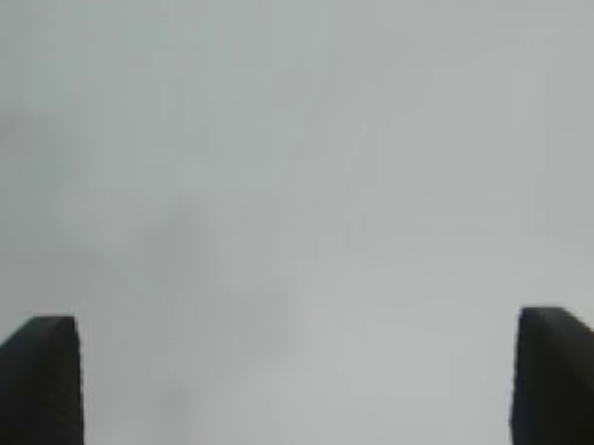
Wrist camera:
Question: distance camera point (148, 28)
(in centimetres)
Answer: 48.2 cm.

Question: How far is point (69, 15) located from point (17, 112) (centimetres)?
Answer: 6.9 cm.

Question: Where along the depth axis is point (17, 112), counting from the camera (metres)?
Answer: 0.449 m.

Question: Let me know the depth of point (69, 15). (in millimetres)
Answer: 488 mm.

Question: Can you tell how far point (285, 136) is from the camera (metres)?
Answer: 0.440 m.

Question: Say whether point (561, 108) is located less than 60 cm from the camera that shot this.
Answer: Yes.

